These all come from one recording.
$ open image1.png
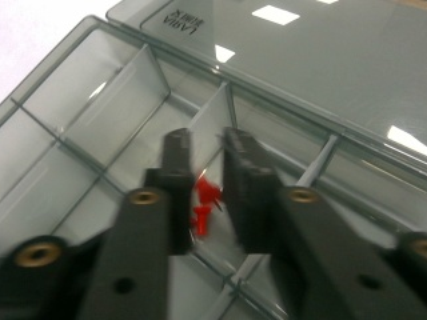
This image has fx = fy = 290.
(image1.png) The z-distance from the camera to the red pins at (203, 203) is 143 millimetres.
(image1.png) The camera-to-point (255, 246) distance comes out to 84 millimetres.
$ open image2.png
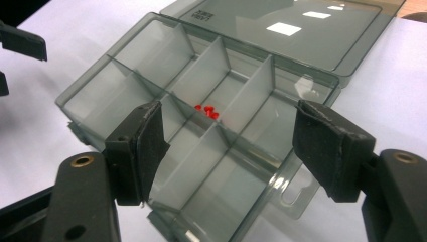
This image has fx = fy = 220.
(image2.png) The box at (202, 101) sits 201 millimetres from the camera.
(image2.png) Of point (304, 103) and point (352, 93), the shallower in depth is point (304, 103).
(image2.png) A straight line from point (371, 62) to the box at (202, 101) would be 145 millimetres long.
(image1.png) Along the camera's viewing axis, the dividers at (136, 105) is 157 millimetres out.
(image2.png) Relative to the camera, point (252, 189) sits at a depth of 155 millimetres.
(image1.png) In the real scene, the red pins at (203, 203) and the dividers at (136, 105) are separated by 65 millimetres, point to point.
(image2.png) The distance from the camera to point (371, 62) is 179 millimetres.
